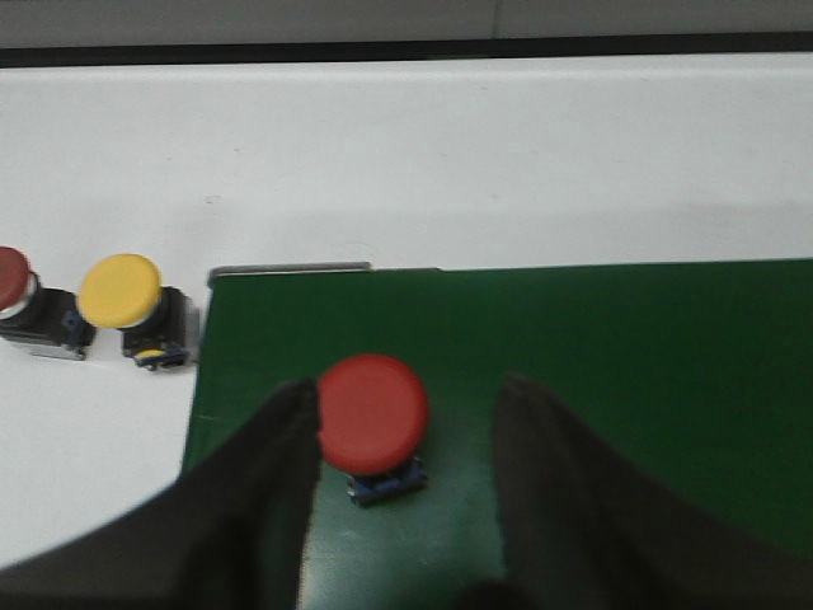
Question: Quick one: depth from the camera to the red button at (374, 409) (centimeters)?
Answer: 21.6 cm

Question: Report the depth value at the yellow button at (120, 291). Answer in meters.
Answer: 0.297 m

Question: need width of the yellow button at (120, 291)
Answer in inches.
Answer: 1.5 in

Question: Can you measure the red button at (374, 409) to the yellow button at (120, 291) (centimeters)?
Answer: 15.4 cm

